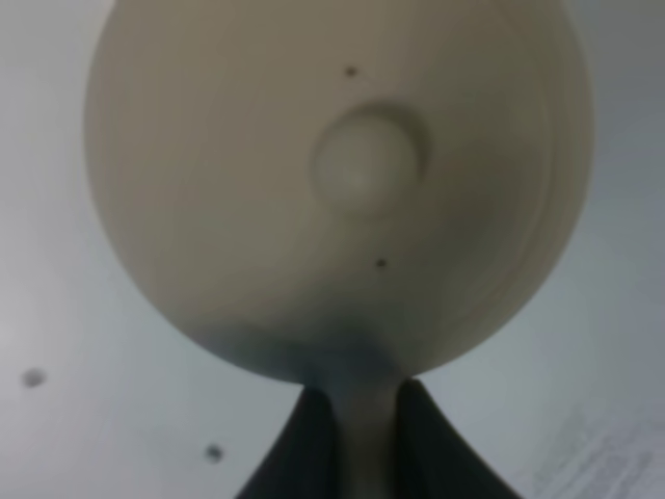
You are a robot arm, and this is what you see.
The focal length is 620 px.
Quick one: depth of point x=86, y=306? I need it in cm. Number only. 20.4
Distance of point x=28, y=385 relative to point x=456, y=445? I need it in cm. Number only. 16.5
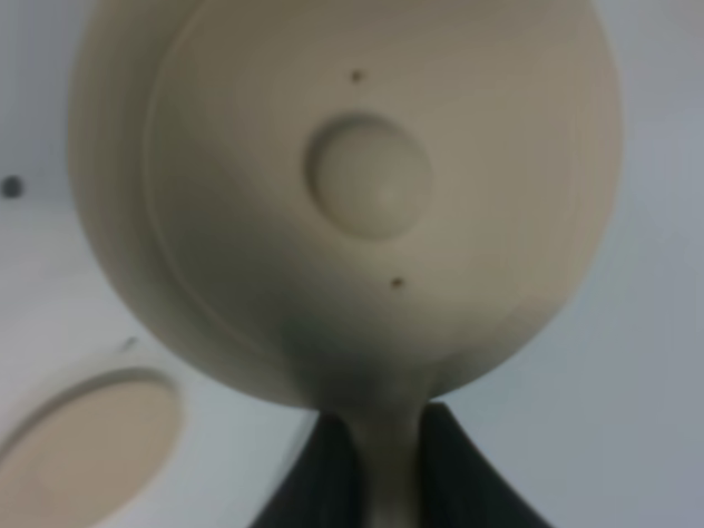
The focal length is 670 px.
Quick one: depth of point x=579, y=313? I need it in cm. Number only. 41.2
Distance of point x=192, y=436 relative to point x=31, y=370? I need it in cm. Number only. 15.0
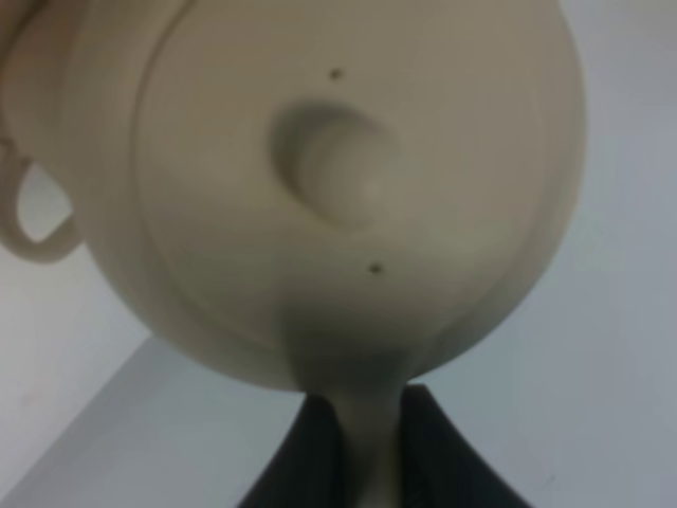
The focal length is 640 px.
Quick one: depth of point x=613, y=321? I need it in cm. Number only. 33.2
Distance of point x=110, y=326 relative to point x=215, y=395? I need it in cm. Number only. 10.7
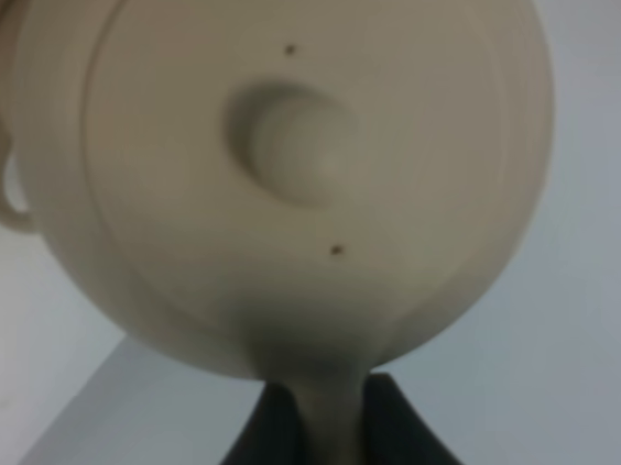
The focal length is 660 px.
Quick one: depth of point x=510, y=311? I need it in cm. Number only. 34.8
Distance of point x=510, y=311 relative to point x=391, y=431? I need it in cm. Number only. 27.0
